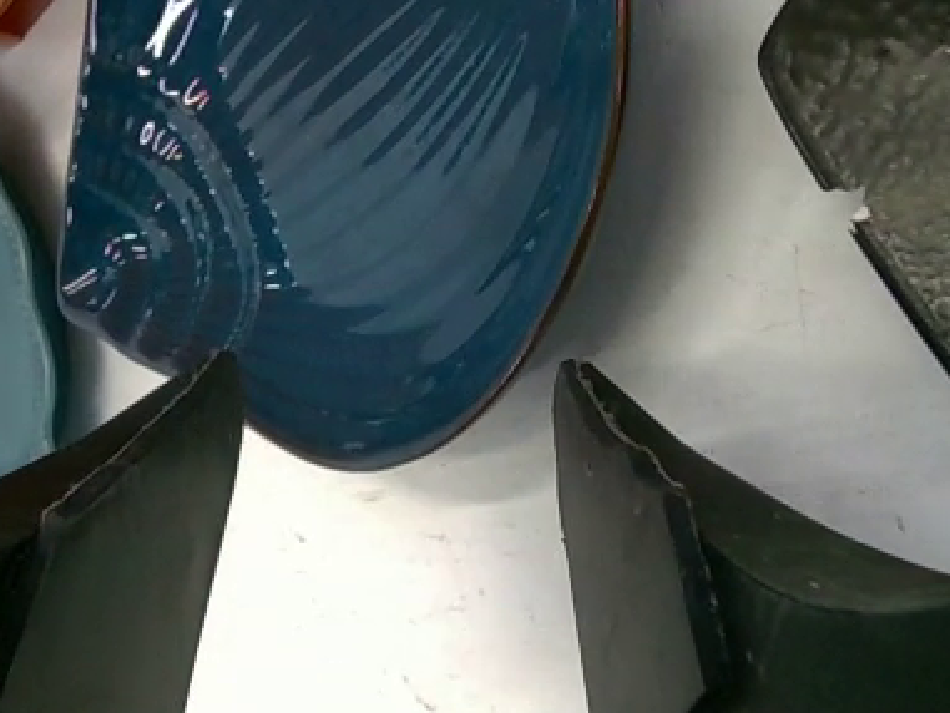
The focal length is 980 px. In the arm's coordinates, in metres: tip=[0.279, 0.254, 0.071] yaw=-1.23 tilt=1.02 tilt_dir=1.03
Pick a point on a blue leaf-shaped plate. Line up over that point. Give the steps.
Blue leaf-shaped plate: pixel (355, 63)
Going straight down, the gripper lands at: (515, 357)
Error right in the image ≈ -0.062 m
Error up in the image ≈ 0.052 m
Image right, in the arm's axes = (cos(yaw), sin(yaw)) = (cos(-1.23), sin(-1.23)) = (0.334, -0.942)
Image up, in the arm's axes = (-sin(yaw), cos(yaw)) = (0.942, 0.334)
Move = error right · image right + error up · image up = -0.062 · (0.334, -0.942) + 0.052 · (0.942, 0.334) = (0.028, 0.076) m
New position = tip + move = (0.279, 0.254) + (0.028, 0.076) = (0.307, 0.330) m
Distance to move = √(0.028² + 0.076²) = 0.081 m
Lined up already (within 0.02 m)? 0.081 ≥ 0.02, so no
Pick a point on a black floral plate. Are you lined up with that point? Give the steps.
Black floral plate: pixel (888, 66)
Going straight down, the gripper lands at: (515, 357)
Error right in the image ≈ 0.057 m
Error up in the image ≈ 0.048 m
Image right, in the arm's axes = (cos(yaw), sin(yaw)) = (cos(-1.23), sin(-1.23)) = (0.334, -0.942)
Image up, in the arm's axes = (-sin(yaw), cos(yaw)) = (0.942, 0.334)
Move = error right · image right + error up · image up = 0.057 · (0.334, -0.942) + 0.048 · (0.942, 0.334) = (0.064, -0.038) m
New position = tip + move = (0.279, 0.254) + (0.064, -0.038) = (0.343, 0.216) m
Distance to move = √(0.064² + (-0.038)²) = 0.074 m
Lined up (within 0.02 m)? 0.074 ≥ 0.02, so no
